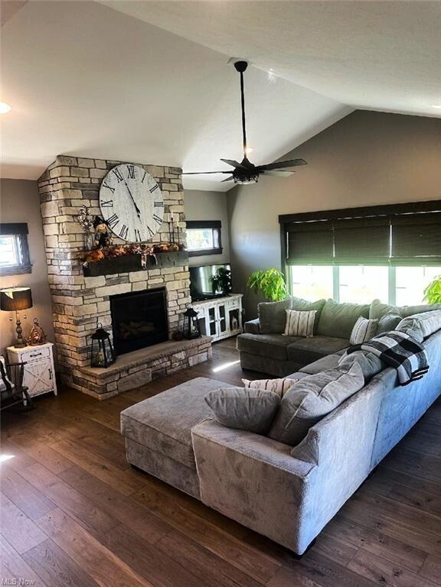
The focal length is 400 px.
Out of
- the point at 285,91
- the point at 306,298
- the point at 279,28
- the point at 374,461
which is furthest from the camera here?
the point at 306,298

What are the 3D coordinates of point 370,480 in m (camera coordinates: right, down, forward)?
(1.12, 1.39, 2.93)

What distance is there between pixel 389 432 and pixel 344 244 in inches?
141

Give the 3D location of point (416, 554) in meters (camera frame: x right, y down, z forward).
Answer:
(1.12, 1.49, 2.25)

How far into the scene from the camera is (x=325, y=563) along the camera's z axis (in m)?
2.23

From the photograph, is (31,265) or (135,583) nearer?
(135,583)

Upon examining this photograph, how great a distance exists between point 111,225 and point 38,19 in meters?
2.56

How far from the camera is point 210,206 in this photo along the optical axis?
7262mm

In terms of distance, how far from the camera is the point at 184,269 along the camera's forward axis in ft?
19.7

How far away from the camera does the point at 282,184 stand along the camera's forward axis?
260 inches

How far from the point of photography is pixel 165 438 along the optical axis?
9.33ft

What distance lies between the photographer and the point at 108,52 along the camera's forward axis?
3.04 metres

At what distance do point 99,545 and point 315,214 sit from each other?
523cm

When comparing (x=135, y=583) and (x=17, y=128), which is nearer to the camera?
(x=135, y=583)

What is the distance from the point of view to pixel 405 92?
3.53 meters

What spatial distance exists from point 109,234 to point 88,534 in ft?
11.1

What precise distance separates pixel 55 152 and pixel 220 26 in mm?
2595

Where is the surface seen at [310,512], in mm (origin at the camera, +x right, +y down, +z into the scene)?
(496, 1210, 2180)

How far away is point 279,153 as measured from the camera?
21.1 feet

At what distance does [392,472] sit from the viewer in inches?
118

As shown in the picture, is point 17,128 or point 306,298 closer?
point 17,128

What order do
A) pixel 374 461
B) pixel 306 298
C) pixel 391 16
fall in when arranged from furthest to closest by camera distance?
pixel 306 298, pixel 374 461, pixel 391 16

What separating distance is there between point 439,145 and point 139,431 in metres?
4.84
